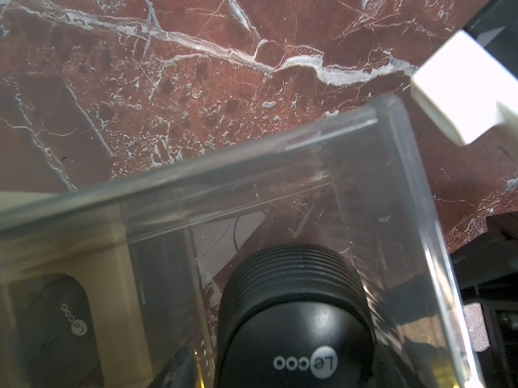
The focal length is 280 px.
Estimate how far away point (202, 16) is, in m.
0.213
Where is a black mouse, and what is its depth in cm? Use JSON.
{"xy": [295, 333], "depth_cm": 8.5}
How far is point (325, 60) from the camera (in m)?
0.205
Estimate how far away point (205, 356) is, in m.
0.206
